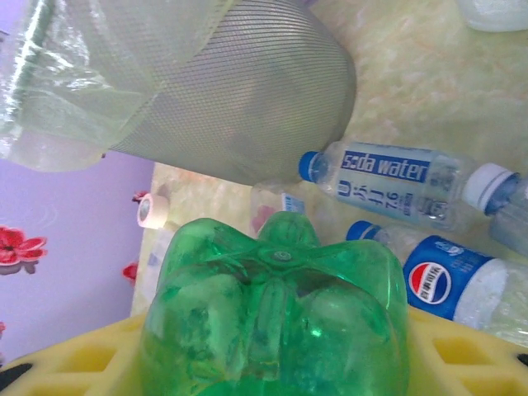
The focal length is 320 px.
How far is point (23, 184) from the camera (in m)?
0.621
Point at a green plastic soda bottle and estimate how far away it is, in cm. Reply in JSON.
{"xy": [272, 313], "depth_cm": 5.8}
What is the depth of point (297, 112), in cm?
30.7
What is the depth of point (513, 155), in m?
0.237
